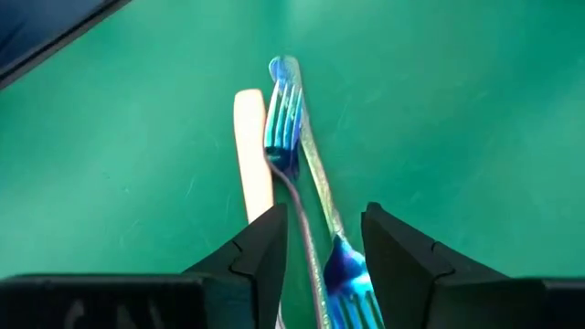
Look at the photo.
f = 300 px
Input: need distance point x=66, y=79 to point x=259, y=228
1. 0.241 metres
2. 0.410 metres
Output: 1
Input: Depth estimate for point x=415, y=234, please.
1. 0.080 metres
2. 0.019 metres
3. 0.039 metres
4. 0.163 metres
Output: 1
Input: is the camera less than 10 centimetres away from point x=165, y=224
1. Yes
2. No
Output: 2
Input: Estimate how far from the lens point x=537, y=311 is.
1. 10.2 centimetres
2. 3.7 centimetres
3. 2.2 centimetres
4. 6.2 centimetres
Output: 2
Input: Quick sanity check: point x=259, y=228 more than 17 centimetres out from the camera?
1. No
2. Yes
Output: 1
